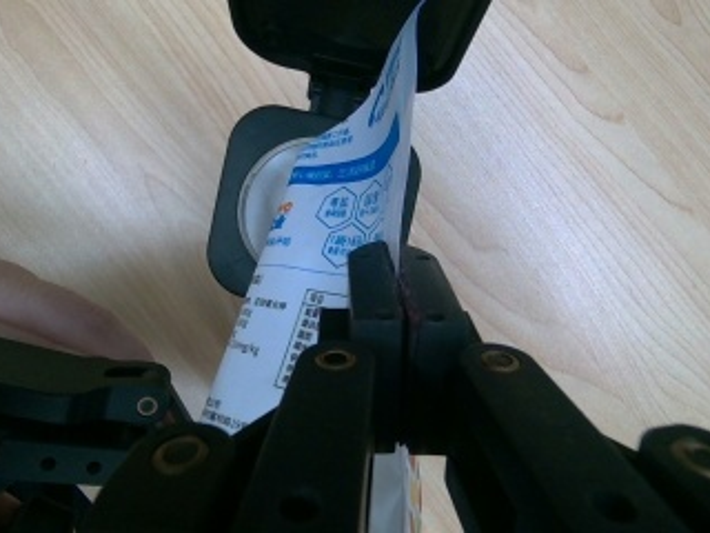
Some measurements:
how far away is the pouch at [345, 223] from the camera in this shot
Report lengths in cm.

13.0 centimetres.

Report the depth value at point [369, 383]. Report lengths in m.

0.068 metres.

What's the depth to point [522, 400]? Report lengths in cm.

6.5 centimetres.

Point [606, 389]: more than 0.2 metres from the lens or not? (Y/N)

Y.

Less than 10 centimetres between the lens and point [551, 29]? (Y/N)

N.

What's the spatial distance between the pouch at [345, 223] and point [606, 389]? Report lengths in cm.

21.9 centimetres.

